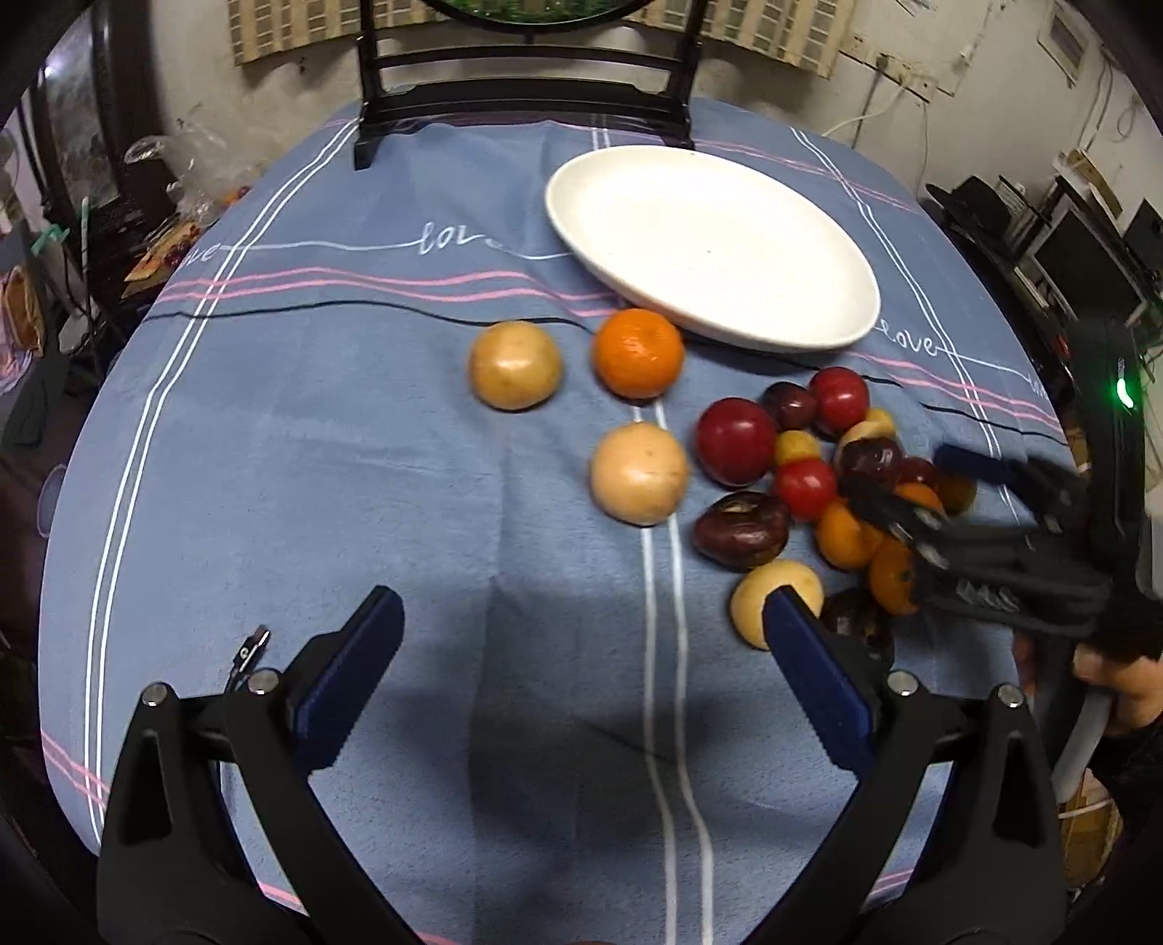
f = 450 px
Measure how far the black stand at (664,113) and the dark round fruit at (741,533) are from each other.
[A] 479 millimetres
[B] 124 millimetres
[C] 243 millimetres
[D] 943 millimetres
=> [A] 479 millimetres
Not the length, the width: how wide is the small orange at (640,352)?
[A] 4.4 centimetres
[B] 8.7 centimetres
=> [A] 4.4 centimetres
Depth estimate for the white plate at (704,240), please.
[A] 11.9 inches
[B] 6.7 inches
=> [A] 11.9 inches
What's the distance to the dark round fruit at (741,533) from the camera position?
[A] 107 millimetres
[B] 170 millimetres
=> [B] 170 millimetres
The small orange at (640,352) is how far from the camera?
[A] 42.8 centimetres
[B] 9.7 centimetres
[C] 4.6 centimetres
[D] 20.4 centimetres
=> [D] 20.4 centimetres
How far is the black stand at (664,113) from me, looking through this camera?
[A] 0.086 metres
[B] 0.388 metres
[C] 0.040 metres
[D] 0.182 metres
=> [B] 0.388 metres
